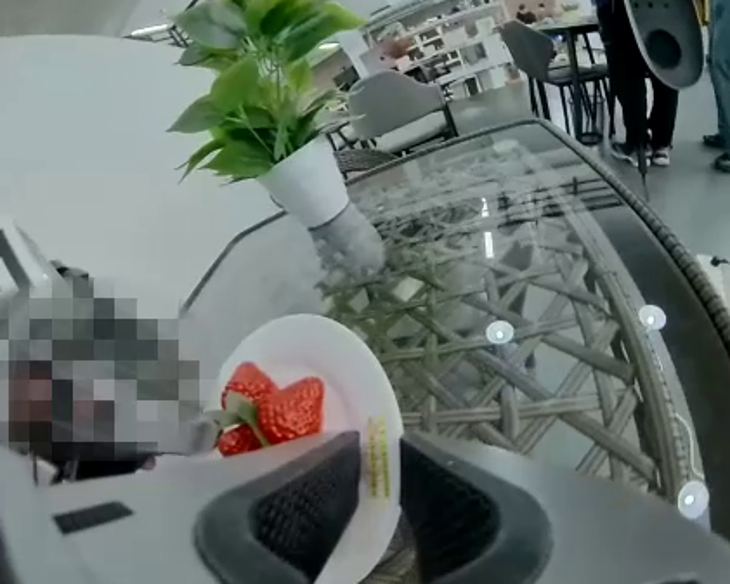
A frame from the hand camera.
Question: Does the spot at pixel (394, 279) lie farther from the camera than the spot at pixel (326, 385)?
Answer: Yes.

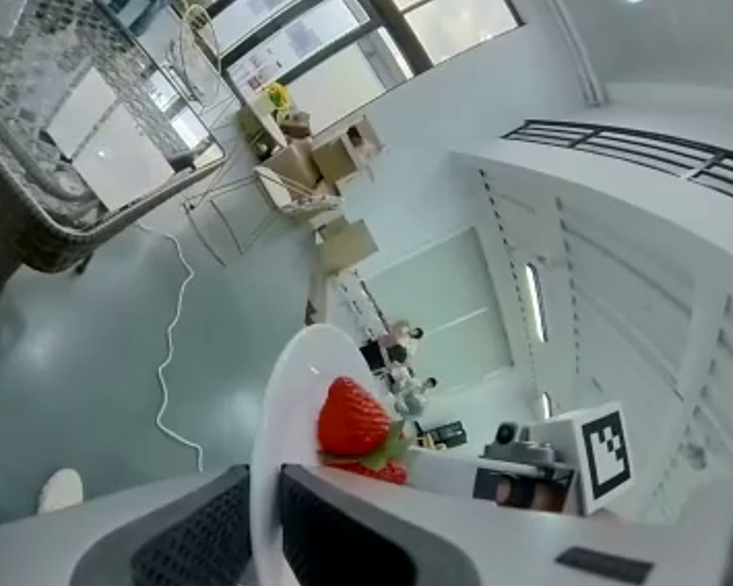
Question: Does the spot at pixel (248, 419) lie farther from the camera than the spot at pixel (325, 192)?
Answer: No.

